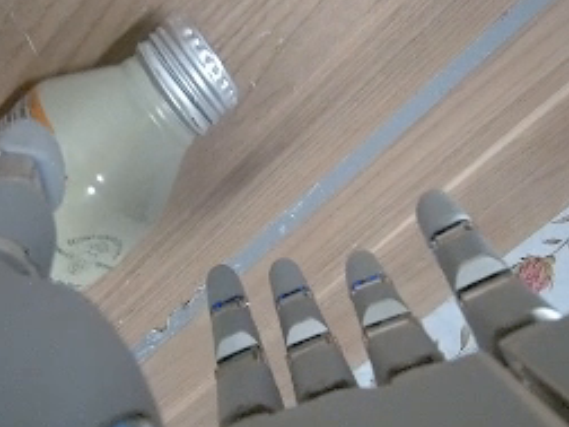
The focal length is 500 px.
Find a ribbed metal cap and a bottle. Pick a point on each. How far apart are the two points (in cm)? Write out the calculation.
Ribbed metal cap: at (188, 71), depth ≈ 17.2 cm
Bottle: at (127, 111), depth ≈ 17.1 cm
Difference in the image plane ≈ 2.4 cm
Depth difference = 17.2 - 17.1 = 0.1 cm
Total distance = √(difference in the image plane² + depth difference²) = √(2.4² + 0.1²) = 2.4 cm
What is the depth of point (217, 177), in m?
0.27
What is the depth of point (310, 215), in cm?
33.0
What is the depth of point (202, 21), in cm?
21.2
